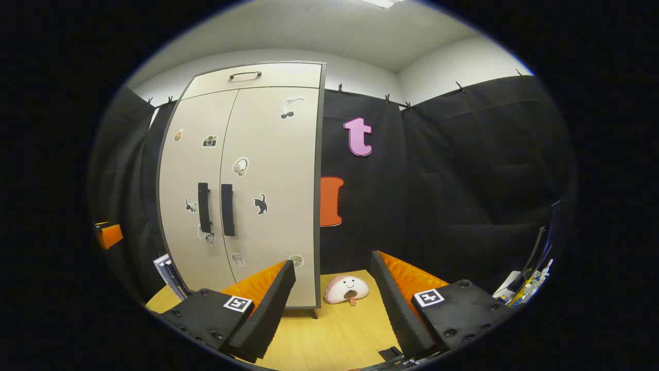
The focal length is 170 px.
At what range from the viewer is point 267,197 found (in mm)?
414

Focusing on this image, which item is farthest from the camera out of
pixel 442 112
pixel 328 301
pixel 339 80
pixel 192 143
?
pixel 339 80

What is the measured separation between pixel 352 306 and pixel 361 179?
852 millimetres

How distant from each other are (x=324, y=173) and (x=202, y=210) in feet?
2.448

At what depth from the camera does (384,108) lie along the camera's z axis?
1.091 m

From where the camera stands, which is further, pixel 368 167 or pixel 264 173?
pixel 368 167

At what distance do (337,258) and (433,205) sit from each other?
0.737m

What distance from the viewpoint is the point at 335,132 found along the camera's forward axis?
3.355 feet

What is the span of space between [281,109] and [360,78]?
1.483m

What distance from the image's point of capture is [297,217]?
432 millimetres

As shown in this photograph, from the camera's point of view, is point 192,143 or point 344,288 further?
point 344,288

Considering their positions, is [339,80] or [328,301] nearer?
[328,301]

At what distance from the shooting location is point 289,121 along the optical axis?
1.383 ft

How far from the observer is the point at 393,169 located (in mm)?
1070

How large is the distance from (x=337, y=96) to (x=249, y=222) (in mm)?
1114

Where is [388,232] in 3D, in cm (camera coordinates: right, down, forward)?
(40.2, 33.7, 105.2)

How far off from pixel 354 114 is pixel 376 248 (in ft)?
3.586

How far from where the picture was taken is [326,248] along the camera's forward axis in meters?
1.006

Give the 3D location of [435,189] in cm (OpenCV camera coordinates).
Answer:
(65.6, -0.1, 88.7)

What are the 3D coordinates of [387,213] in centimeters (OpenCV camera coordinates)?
(38.8, 18.5, 105.9)

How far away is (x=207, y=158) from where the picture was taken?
36.9 centimetres

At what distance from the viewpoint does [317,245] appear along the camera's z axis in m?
0.440

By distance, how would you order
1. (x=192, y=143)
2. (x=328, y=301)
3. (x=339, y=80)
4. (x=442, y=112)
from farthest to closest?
(x=339, y=80)
(x=442, y=112)
(x=328, y=301)
(x=192, y=143)
